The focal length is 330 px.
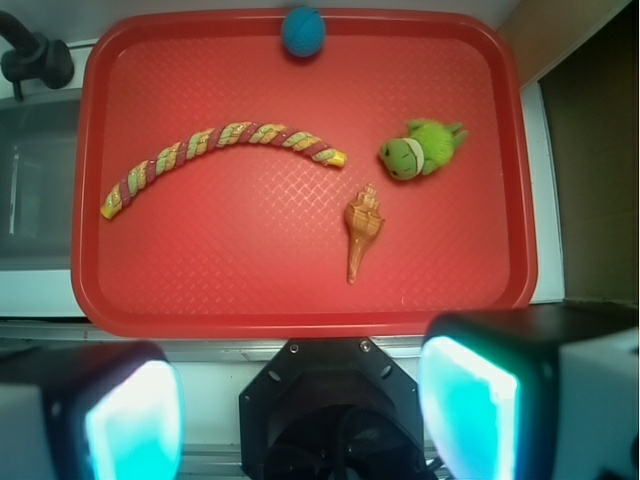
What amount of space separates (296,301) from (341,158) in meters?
0.131

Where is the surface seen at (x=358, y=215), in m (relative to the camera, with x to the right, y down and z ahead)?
(0.045, -0.024, 0.271)

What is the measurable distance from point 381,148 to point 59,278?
0.314m

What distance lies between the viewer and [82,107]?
0.290 meters

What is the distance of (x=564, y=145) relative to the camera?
0.979 feet

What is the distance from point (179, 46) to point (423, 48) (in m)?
0.239

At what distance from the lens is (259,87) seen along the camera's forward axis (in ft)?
1.004

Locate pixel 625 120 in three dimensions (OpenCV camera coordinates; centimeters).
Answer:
(25.7, -9.9, 23.1)

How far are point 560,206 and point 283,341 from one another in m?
0.297

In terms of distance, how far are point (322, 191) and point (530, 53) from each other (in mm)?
233

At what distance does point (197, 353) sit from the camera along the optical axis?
0.925 ft

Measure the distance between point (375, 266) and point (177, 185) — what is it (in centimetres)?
19.2

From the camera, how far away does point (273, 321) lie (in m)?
0.281

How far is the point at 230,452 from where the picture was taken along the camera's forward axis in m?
0.278

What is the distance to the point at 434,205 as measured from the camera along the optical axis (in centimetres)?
30.0

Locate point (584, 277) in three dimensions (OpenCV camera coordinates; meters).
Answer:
(0.258, 0.030, 0.284)

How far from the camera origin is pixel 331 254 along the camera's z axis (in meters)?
0.294

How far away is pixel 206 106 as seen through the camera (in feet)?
0.996
